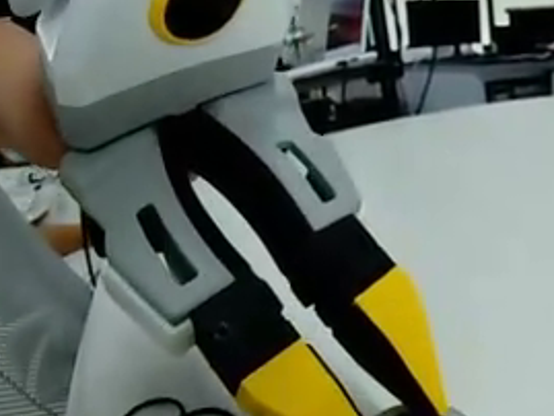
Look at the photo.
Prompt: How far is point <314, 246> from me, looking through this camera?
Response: Roughly 5.2 in

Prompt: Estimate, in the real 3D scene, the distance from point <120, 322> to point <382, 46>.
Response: Roughly 26.6 in

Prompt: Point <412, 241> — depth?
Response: Roughly 11.0 in

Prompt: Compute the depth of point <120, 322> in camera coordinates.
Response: Roughly 11.1 in

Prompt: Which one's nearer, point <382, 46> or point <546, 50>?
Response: Point <382, 46>

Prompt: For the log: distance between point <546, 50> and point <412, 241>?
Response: Roughly 97.7 in

